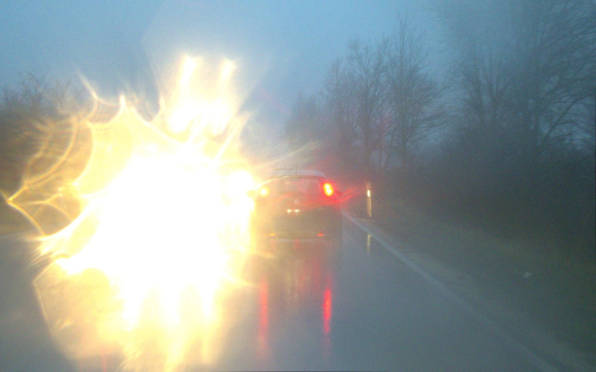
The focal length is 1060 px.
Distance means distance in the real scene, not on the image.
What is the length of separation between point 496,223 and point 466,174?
4.49 metres

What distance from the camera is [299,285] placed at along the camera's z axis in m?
18.1

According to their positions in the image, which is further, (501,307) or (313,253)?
(313,253)

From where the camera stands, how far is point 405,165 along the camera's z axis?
166ft

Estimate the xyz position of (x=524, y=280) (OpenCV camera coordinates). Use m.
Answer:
(3.13, 1.33, 14.54)

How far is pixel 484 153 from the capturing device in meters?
33.1

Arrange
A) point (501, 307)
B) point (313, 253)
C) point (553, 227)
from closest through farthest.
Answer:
point (501, 307) < point (313, 253) < point (553, 227)

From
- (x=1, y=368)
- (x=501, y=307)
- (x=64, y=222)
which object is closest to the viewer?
(x=1, y=368)

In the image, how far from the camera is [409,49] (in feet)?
166

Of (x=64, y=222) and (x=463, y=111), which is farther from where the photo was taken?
(x=463, y=111)

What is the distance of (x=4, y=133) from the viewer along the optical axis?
1648 inches

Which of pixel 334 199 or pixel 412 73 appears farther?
pixel 412 73

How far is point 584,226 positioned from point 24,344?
1548cm

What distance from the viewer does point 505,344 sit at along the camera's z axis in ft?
30.6

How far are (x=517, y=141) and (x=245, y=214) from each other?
36.7 ft

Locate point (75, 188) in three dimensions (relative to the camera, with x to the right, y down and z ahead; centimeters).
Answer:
(-655, 18, 3159)

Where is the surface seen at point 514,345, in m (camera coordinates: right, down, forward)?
(1.93, 1.43, 9.41)

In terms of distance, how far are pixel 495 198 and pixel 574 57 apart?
551 centimetres

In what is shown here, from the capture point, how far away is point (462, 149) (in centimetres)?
3348

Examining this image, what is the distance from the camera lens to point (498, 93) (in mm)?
33080

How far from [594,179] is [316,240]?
5702mm

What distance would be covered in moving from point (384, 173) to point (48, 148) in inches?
769

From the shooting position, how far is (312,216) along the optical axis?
713 inches
